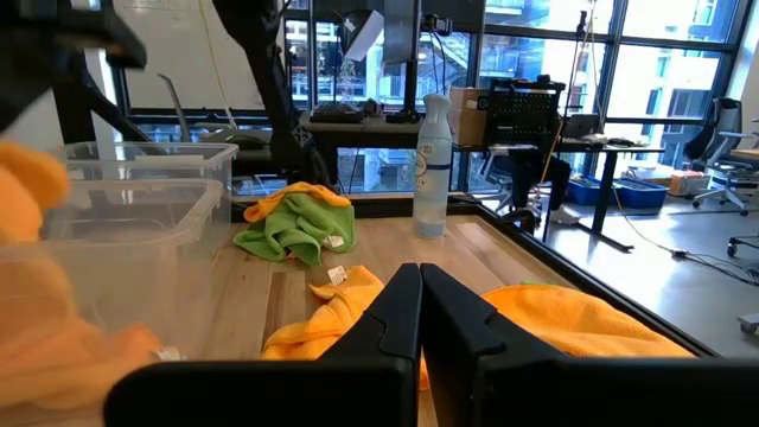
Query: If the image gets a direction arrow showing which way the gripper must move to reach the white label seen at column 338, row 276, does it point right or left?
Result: left
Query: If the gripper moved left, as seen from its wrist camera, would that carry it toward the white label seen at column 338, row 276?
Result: yes
